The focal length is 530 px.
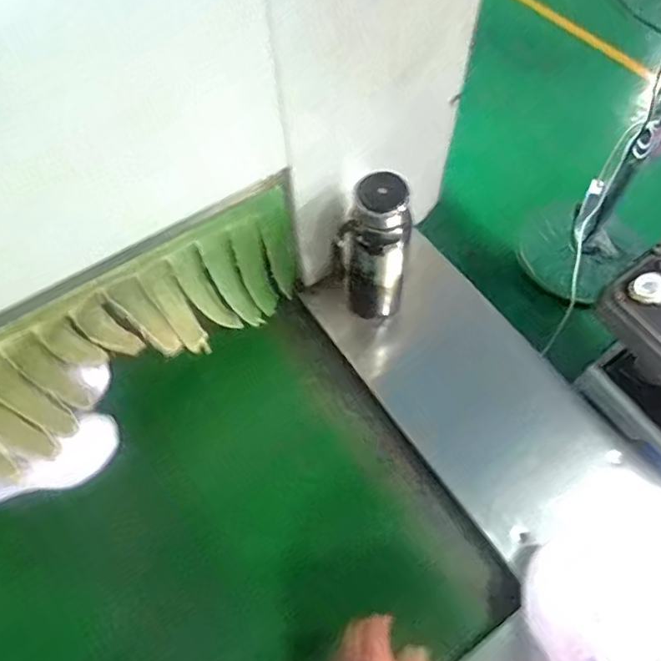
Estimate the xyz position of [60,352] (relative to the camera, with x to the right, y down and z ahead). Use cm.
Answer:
(-32.8, 2.7, 64.8)

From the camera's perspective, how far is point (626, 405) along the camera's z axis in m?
0.83

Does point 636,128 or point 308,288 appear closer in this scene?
point 308,288

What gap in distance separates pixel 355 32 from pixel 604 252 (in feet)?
4.51

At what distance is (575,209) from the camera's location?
5.161 ft

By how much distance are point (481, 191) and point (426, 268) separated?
2.786ft

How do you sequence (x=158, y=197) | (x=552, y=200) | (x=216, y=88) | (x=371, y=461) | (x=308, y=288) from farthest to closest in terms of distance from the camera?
(x=552, y=200)
(x=308, y=288)
(x=371, y=461)
(x=158, y=197)
(x=216, y=88)

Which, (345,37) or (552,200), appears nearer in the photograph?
(345,37)

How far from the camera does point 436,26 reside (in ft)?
1.94

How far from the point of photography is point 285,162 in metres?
0.62

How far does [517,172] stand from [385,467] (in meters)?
1.27

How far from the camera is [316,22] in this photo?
50.8 cm

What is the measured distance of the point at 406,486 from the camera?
724 millimetres

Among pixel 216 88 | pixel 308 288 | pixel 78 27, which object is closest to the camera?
pixel 78 27

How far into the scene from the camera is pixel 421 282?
1050mm

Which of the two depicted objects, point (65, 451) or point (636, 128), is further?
point (636, 128)

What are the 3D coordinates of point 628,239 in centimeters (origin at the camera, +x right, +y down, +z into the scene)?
(94.4, -28.7, 167.4)

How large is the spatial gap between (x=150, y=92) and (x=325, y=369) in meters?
0.43

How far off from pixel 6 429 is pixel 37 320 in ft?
0.49

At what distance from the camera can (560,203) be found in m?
1.60

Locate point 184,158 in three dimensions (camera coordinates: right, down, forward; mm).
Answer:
(-153, -179, 556)

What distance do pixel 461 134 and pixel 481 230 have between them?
1.087 feet

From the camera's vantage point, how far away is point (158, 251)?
0.62 metres
